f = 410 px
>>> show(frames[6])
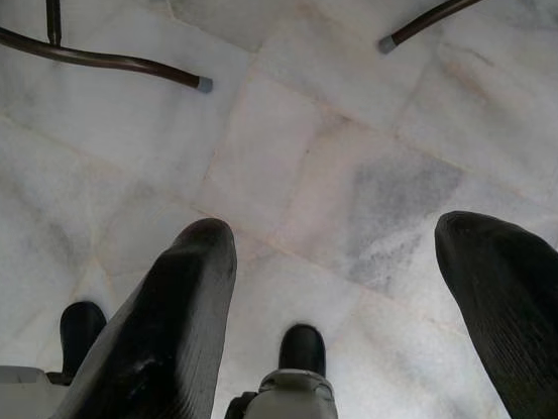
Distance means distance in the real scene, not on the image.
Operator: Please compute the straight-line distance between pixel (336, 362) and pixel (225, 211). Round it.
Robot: 30 centimetres
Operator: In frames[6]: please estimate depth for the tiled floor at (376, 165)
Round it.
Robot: 68 centimetres
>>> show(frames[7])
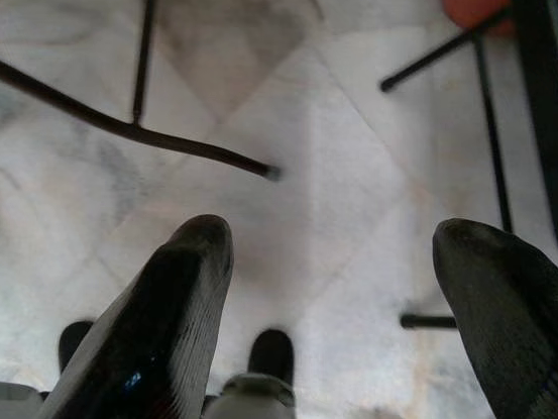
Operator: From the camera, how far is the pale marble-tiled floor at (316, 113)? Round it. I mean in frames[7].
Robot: 72 centimetres
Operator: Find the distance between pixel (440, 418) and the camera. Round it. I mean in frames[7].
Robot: 61 centimetres
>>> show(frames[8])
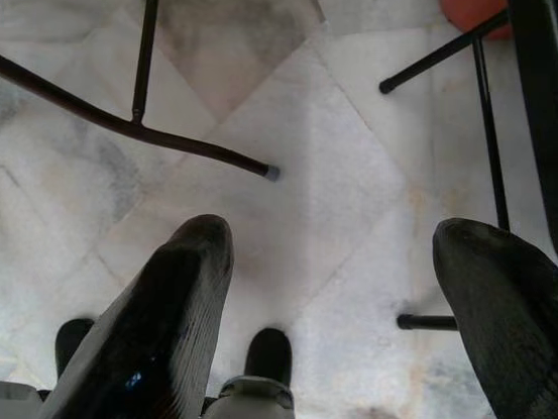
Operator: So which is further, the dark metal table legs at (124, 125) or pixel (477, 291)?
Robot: the dark metal table legs at (124, 125)
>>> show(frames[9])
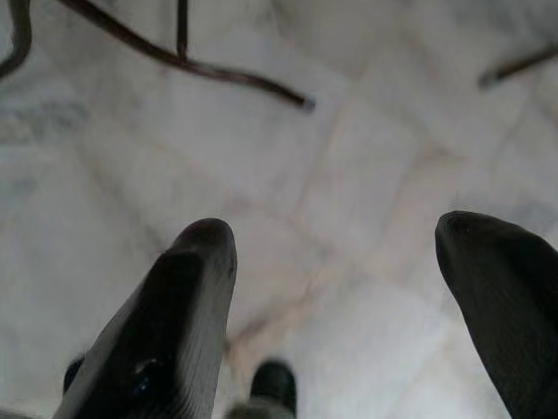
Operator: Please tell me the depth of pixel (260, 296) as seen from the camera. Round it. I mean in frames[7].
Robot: 65 centimetres
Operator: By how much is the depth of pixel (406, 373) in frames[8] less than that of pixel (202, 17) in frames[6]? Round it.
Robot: 11 centimetres
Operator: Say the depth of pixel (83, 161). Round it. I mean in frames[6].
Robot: 70 centimetres
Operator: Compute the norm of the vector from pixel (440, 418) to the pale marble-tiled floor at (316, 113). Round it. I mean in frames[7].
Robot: 53 centimetres
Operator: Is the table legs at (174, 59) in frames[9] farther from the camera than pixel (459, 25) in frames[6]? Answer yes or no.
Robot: no
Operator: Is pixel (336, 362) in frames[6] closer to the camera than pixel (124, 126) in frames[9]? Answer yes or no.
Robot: yes
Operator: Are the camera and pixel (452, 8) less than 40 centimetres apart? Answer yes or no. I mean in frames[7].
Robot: no
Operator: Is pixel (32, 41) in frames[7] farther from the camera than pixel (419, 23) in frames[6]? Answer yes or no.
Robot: yes
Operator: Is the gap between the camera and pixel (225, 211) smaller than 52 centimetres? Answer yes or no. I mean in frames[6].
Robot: no
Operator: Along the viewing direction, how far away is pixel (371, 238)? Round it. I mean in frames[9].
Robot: 67 centimetres
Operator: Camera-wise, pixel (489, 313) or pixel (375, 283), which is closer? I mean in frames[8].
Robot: pixel (489, 313)
